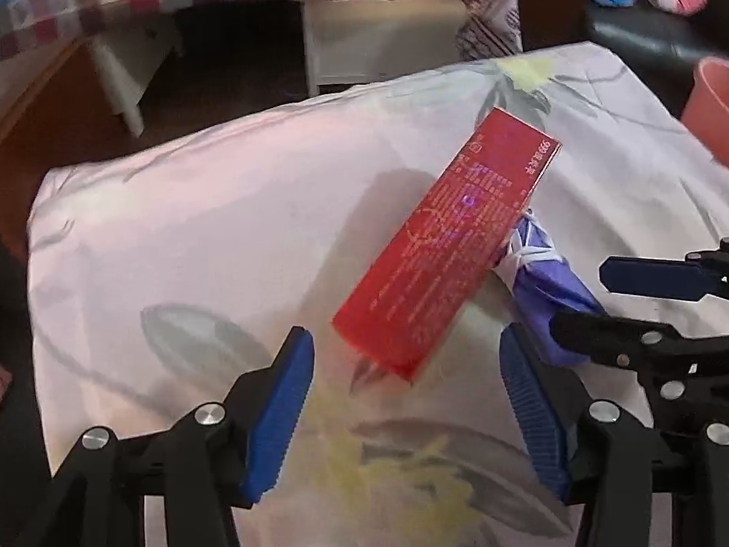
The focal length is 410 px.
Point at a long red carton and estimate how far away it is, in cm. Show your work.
Pixel: (437, 260)
Opposite edges: (411, 213), (489, 268)
Apparent size = √((489 - 411)² + (268 - 213)²) = 95 px
Actual size ≈ 4.2 cm
Depth = focal length × actual size / apparent size = 410 × 4.2 / 95 = 18.1 cm
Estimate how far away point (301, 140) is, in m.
0.25
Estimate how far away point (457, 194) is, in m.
0.19
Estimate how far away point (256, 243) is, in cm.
21.3
